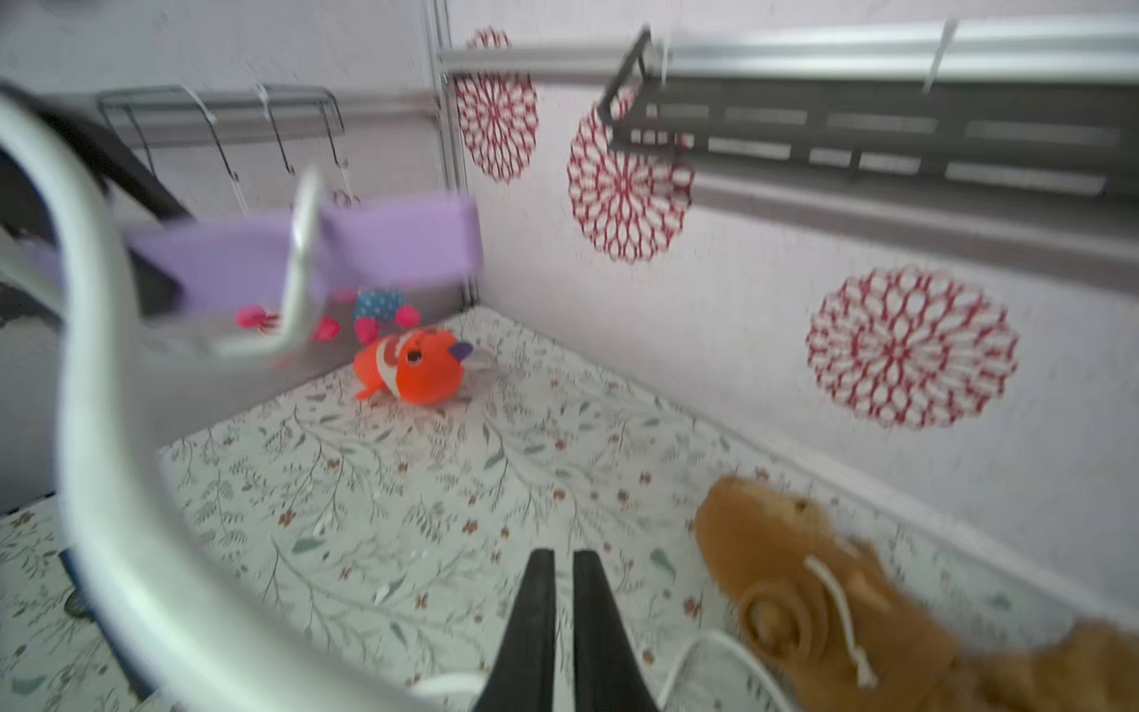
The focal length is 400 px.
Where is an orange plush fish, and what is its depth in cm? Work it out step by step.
Location: (409, 364)
Edges: (409, 402), (416, 328)
Span in pixels = sqrt((416 - 409)^2 + (402 - 328)^2) = 74 px
True span: about 9.8 cm
Distance from the camera = focal length * true span / span in pixels = 400 * 9.8 / 74 = 53.0 cm
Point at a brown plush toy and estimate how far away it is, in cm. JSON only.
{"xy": [860, 651], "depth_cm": 26.0}
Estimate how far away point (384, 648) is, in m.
0.344
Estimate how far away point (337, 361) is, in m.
0.698
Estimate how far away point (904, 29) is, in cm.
31.2
